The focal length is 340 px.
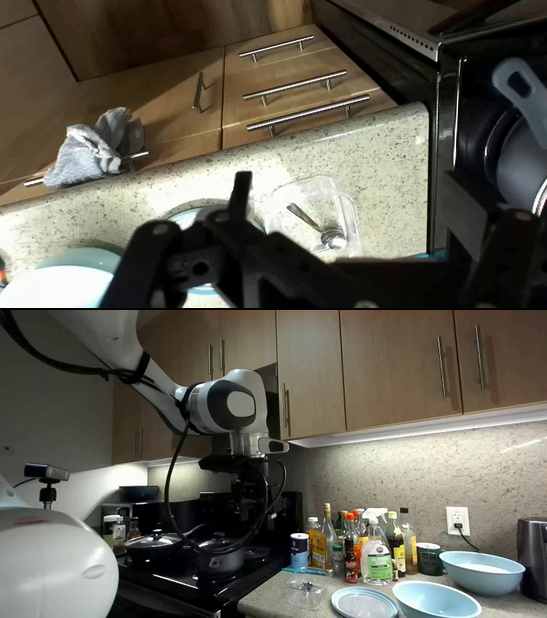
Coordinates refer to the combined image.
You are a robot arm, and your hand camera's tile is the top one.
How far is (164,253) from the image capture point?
0.321 feet

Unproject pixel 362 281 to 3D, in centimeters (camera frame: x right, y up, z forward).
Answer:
(2.3, -3.3, 8.8)

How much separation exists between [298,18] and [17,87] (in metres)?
0.86

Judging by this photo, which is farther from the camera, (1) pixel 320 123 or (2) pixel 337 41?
(2) pixel 337 41

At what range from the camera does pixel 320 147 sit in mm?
482

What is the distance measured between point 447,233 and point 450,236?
0.061 ft

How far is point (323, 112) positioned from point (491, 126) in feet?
0.81

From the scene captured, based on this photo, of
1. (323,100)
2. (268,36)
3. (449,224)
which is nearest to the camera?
(449,224)

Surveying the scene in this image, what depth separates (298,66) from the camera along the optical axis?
32.03 inches

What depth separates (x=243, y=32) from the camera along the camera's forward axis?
1.23 m

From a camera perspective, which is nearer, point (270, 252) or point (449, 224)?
point (270, 252)

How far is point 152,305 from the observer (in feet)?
0.27

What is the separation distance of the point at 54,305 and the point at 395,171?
1.678 feet

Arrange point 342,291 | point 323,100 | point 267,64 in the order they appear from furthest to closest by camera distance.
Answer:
point 267,64 > point 323,100 > point 342,291

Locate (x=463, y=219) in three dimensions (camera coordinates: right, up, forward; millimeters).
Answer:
(77, -27, 138)

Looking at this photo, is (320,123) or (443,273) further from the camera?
(320,123)

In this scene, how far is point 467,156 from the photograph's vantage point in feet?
1.69

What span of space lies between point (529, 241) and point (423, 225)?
53.3 cm

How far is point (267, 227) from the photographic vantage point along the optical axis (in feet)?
1.79

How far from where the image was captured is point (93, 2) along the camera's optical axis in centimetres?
111.8

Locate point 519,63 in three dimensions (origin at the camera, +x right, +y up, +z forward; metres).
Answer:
(0.307, 0.112, 0.419)

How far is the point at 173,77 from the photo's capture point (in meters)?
0.98

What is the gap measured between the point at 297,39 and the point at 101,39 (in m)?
0.69
